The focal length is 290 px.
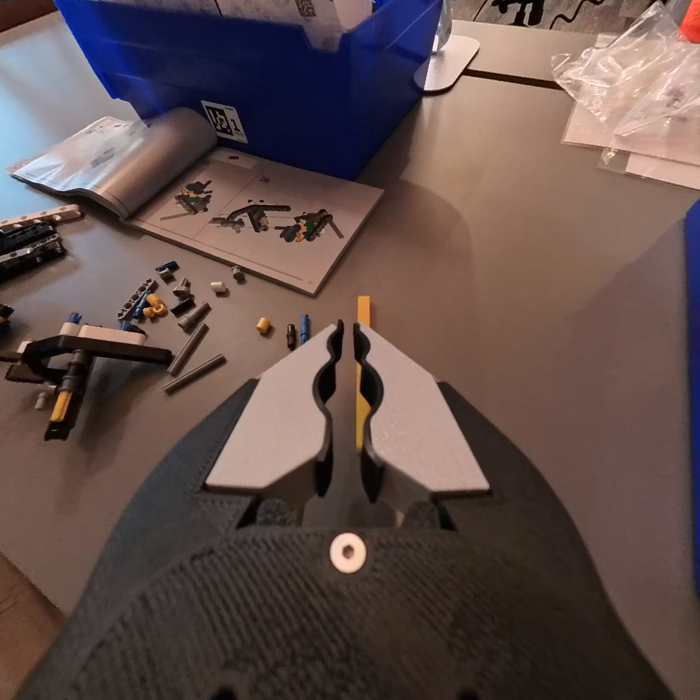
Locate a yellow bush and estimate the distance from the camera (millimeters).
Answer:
[262, 324], 193 millimeters

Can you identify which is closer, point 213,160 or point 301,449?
point 301,449

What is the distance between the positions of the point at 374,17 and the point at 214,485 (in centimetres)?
27.5

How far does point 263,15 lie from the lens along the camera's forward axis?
191 millimetres

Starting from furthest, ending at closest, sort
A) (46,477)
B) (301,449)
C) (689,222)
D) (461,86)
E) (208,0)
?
1. (461,86)
2. (689,222)
3. (208,0)
4. (46,477)
5. (301,449)

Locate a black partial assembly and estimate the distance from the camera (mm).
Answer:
(79, 356), 164 mm

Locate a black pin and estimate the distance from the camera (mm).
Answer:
(290, 333), 191 mm

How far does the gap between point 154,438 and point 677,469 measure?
0.911 ft

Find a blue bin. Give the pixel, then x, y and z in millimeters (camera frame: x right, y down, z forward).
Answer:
[265, 72], at (-62, -205, 216)

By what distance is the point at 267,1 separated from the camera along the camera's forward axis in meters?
0.18

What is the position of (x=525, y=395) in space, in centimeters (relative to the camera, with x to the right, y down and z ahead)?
(10.2, 2.6, 17.0)

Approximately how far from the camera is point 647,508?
14.1cm

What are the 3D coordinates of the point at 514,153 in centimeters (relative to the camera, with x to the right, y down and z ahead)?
(15.8, -18.8, 28.1)

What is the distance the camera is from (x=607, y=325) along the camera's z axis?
0.19 meters

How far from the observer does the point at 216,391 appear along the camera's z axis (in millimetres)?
180

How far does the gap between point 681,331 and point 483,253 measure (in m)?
0.13

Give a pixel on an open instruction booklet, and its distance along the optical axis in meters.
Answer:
[242,223], 0.247 meters

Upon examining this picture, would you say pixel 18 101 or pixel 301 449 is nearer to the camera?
pixel 301 449

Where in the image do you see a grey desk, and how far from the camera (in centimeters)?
[511,265], 21.6 centimeters

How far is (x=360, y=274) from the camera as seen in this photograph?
22.0 cm

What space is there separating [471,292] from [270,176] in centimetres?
21.4

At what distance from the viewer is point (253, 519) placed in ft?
0.20

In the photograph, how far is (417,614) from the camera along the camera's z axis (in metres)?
0.04
